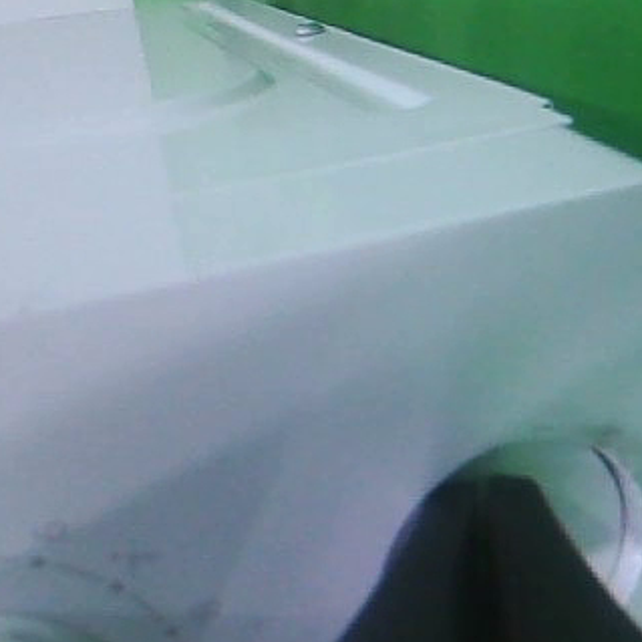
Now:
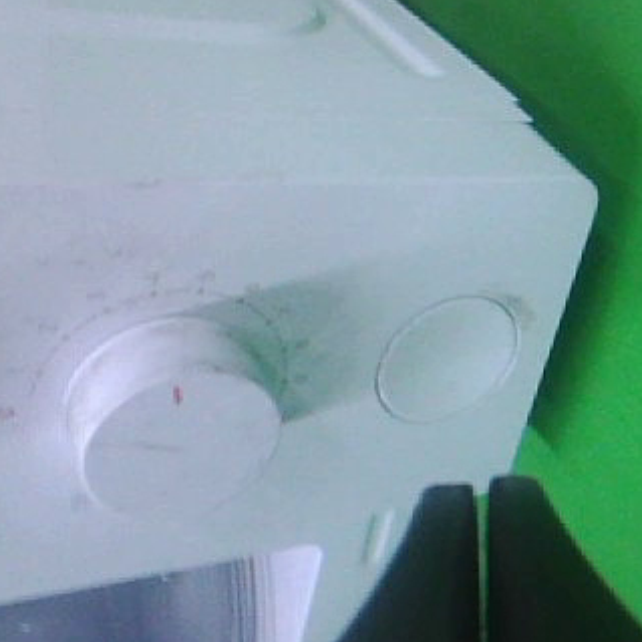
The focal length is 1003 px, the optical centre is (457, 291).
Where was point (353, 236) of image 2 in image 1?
[232, 386]
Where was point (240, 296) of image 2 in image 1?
[32, 555]
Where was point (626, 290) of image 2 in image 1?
out of view
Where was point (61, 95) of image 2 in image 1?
out of view
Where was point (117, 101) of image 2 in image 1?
out of view
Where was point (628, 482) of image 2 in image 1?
out of view
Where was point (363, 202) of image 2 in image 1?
[232, 316]
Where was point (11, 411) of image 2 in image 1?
out of view
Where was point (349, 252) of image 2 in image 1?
[234, 418]
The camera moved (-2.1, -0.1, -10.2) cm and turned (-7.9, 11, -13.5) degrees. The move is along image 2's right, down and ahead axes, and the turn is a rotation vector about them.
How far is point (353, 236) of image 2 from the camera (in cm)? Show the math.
Match in image 1: (232, 386)
Lens distortion: small
Corrected for the turn = (232, 386) rotated by (7.9, -11, 13.5) degrees = (19, 167)
Shift in x = 19 - 353 = -334 px
Pixels from centre = 19 - 457 = -438 px
Depth = (focal length * move right - pixels from centre * move ahead) / shift = (1003 * (-2.1) - (-438) * (-10.2)) / (-334) = (-2106.3 - 4467.6) / (-334) = -6573.9 / (-334) = 19.7 cm
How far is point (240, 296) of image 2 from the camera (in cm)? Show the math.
Match in image 1: (32, 555)
Lens distortion: small
Corrected for the turn = (32, 555) rotated by (7.9, -11, 13.5) degrees = (-245, 295)
Shift in x = -245 - 240 = -485 px
Pixels from centre = -245 - 457 = -702 px
Depth = (focal length * move right - pixels from centre * move ahead) / shift = (1003 * (-2.1) - (-702) * (-10.2)) / (-485) = (-2106.3 - 7160.4) / (-485) = -9266.7 / (-485) = 19.1 cm
